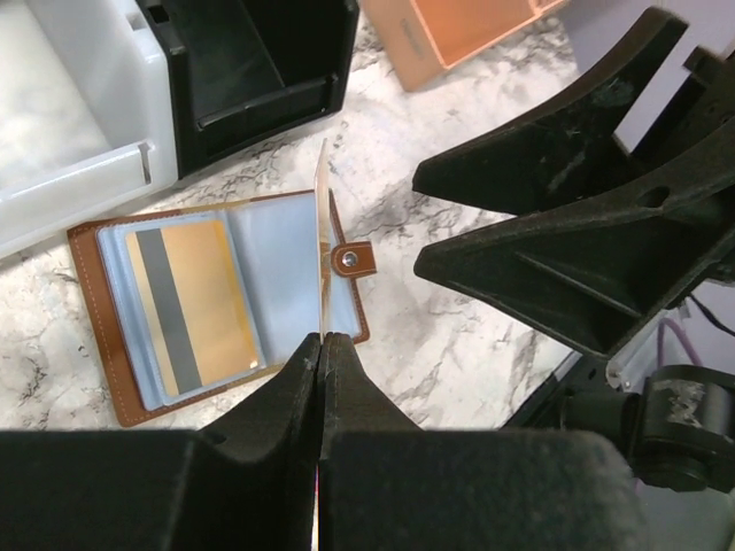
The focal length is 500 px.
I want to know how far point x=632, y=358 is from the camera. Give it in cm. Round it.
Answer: Roughly 57 cm from the viewpoint.
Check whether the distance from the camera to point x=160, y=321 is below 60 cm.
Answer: Yep
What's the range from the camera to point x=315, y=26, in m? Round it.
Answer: The camera is 0.29 m from point x=315, y=26.
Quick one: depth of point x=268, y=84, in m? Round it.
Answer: That's 0.32 m.
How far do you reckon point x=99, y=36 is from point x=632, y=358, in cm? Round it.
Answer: 58 cm
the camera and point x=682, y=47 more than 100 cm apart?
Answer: Nope
